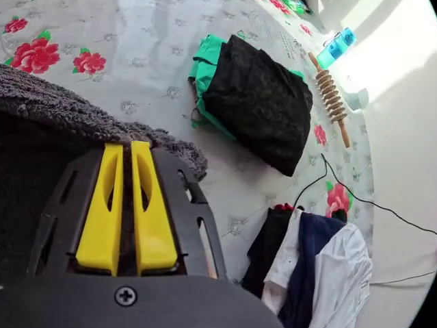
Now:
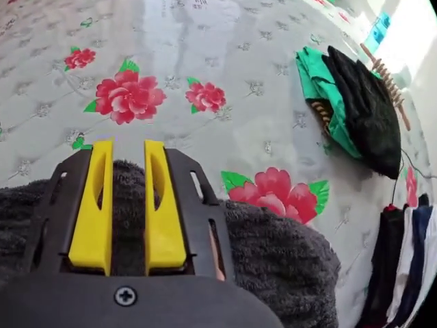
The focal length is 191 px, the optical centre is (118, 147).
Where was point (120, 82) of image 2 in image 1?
[33, 46]
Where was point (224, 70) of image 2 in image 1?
[117, 45]
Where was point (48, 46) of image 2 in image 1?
[0, 13]
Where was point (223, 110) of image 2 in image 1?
[98, 74]
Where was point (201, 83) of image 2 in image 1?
[90, 53]
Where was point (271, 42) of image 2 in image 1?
[183, 29]
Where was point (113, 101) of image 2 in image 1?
[23, 59]
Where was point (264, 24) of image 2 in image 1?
[187, 14]
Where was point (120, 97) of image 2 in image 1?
[29, 57]
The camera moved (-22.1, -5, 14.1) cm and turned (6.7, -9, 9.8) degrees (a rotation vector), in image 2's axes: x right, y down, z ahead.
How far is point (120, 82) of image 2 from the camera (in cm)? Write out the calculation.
In image 1: (33, 46)
Lens distortion: too large to triangulate
Estimated depth ≈ 42.8 cm
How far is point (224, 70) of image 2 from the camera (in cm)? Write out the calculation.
In image 1: (117, 45)
Lens distortion: too large to triangulate
Estimated depth ≈ 39.4 cm
